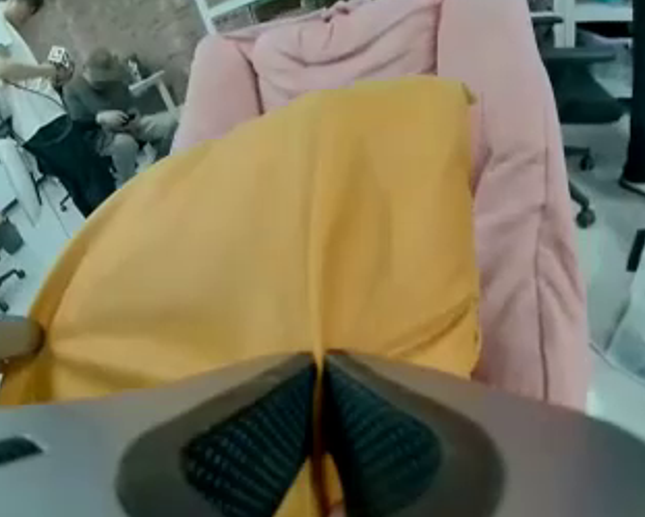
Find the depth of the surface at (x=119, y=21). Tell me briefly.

2.1 m from the camera.

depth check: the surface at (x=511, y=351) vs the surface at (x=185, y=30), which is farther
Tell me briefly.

The more distant is the surface at (x=185, y=30).

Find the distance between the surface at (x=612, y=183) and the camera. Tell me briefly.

It's roughly 1.0 m from the lens.

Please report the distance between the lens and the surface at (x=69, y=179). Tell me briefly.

Approximately 1.2 m.

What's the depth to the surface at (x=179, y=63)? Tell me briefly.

Its depth is about 2.3 m.

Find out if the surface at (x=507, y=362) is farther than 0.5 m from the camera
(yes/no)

No.

